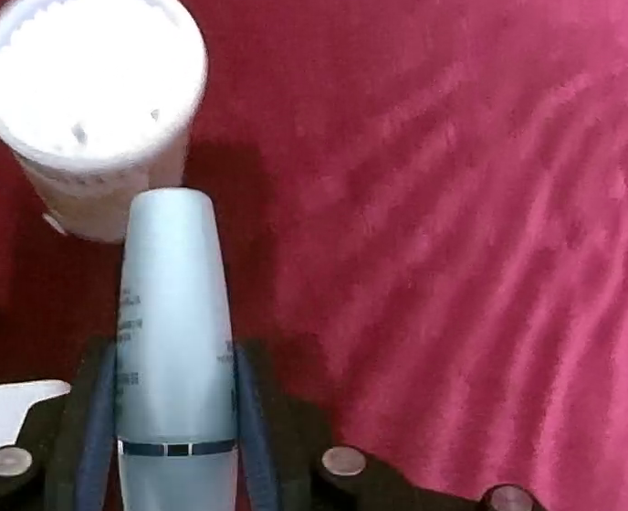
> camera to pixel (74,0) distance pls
Roughly 132 mm from the viewpoint.
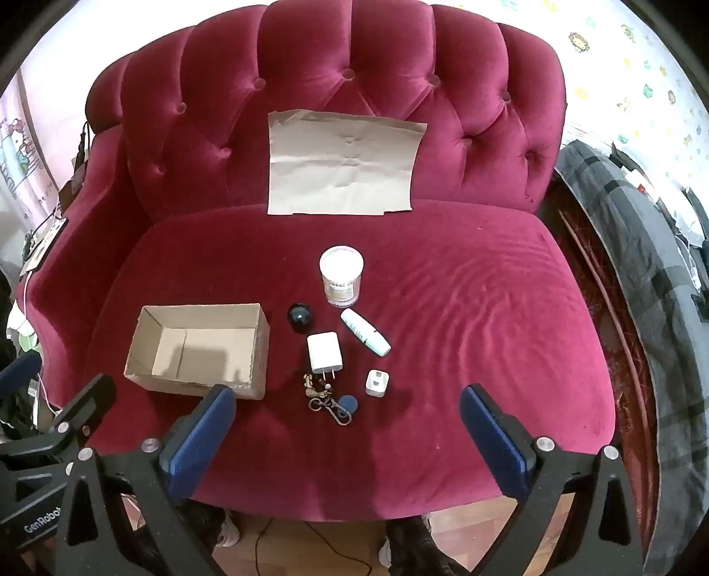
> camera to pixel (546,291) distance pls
Roughly 448 mm from the viewpoint.
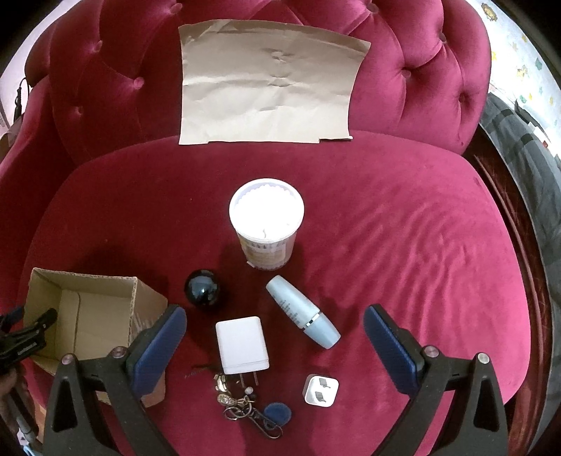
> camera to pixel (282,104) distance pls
Roughly 324 mm from the viewpoint.
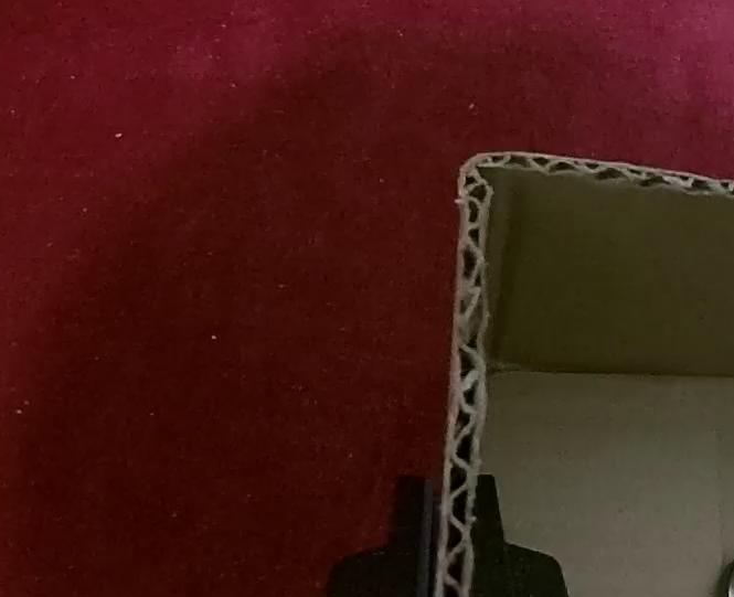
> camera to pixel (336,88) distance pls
Roughly 183 mm from the viewpoint.
